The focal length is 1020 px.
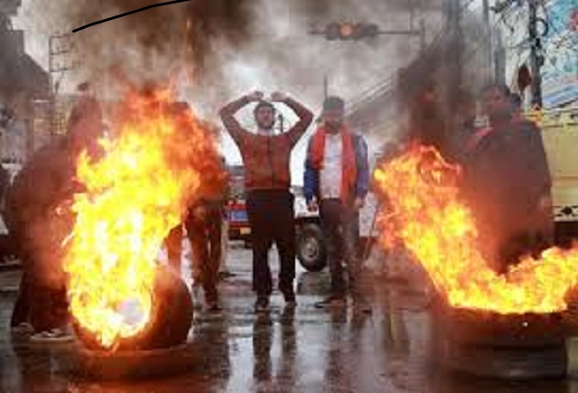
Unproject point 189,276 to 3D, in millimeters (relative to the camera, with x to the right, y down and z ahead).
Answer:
(-1380, 1099, 14164)

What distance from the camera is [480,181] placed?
309 inches

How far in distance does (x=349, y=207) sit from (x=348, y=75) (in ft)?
20.5

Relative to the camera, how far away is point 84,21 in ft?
34.7

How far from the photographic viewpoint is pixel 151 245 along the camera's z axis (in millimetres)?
6688

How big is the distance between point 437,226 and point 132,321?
2.17m

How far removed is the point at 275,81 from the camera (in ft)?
42.8

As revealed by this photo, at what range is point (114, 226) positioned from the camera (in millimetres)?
6602

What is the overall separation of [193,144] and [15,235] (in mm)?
1705

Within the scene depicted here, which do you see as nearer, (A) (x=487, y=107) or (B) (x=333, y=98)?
(A) (x=487, y=107)

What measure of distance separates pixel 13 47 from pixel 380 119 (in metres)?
11.2

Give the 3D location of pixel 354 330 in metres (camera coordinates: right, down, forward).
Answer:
(0.54, 1.10, 8.41)

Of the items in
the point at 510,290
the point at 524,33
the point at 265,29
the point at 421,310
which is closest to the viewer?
the point at 510,290

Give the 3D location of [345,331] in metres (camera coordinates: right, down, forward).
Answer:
(0.46, 1.10, 8.34)

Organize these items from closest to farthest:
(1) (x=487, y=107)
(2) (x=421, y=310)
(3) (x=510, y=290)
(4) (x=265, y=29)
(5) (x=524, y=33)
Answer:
1. (3) (x=510, y=290)
2. (1) (x=487, y=107)
3. (2) (x=421, y=310)
4. (4) (x=265, y=29)
5. (5) (x=524, y=33)

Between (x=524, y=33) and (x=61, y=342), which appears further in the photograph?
(x=524, y=33)

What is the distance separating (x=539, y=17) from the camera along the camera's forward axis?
2064cm

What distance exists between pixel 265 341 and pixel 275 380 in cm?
160

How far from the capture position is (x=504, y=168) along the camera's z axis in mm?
7660

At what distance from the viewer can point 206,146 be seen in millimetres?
8719

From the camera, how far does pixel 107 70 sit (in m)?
10.2

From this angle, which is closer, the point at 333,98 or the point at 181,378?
the point at 181,378

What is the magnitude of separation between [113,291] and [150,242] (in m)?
0.41
